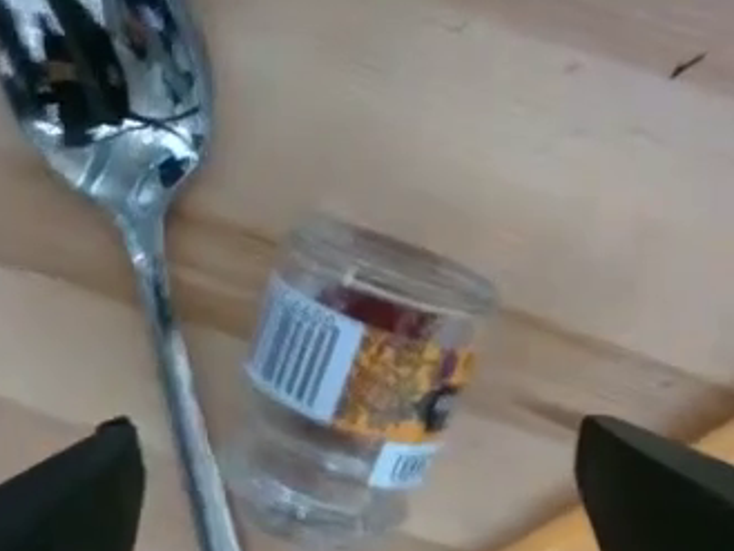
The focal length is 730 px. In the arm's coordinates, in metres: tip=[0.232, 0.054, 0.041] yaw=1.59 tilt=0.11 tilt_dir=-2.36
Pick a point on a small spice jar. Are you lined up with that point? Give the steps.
Small spice jar: pixel (349, 393)
Going straight down, the gripper lands at: (379, 424)
Error right in the picture: about -0.005 m
Error up in the picture: about 0.005 m
Picture right, in the arm's axes = (cos(yaw), sin(yaw)) = (cos(1.59), sin(1.59)) = (-0.019, 1.000)
Picture up, in the arm's axes = (-sin(yaw), cos(yaw)) = (-1.000, -0.019)
Move = error right * picture right + error up * picture up = -0.005 * (-0.019, 1.000) + 0.005 * (-1.000, -0.019) = (-0.005, -0.005) m
New position = tip + move = (0.232, 0.054) + (-0.005, -0.005) = (0.227, 0.049) m
Distance to move = sqrt((-0.005)^2 + (-0.005)^2) = 0.007 m
Lined up (within 0.02 m)? 0.007 < 0.02, so yes
